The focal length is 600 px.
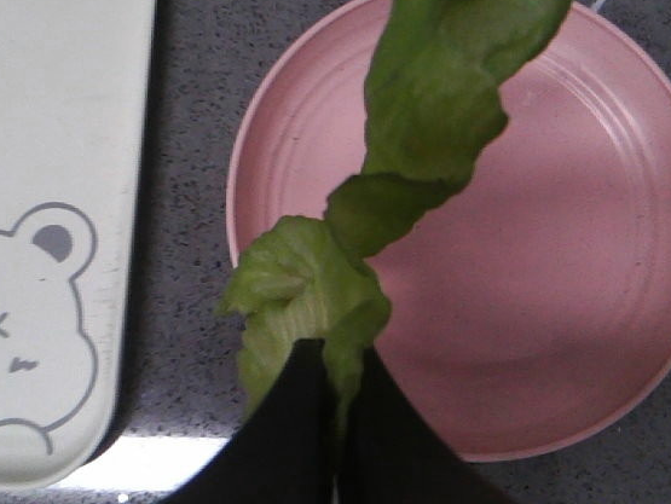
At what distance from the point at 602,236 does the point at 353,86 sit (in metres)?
0.13

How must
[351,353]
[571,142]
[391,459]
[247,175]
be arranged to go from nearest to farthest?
[391,459] < [351,353] < [247,175] < [571,142]

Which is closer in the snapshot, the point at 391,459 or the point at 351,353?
the point at 391,459

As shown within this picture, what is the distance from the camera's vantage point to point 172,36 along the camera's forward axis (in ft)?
0.90

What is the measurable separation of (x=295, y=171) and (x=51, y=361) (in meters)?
0.12

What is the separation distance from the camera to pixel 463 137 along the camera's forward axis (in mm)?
98

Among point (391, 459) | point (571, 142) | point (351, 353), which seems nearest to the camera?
point (391, 459)

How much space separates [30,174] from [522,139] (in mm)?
213

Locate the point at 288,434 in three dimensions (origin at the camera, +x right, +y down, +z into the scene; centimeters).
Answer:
(-0.6, 2.5, 8.2)

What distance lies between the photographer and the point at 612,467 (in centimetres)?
25.4

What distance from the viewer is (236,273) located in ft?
0.43

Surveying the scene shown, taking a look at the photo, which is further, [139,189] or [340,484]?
[139,189]

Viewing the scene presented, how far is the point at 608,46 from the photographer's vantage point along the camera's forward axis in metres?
0.26

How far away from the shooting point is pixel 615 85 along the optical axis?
259 millimetres

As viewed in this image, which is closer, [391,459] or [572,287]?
[391,459]

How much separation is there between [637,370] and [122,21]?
26.1 cm

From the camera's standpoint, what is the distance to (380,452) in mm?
78

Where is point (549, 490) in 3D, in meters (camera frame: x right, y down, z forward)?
(0.088, 0.098, 0.251)

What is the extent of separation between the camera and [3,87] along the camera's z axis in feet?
0.85

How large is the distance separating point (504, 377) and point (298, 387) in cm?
17.2

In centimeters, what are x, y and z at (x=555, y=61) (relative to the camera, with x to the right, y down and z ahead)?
(9.6, -8.4, 26.2)

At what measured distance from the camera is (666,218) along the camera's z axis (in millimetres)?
252

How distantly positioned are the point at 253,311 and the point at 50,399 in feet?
0.51
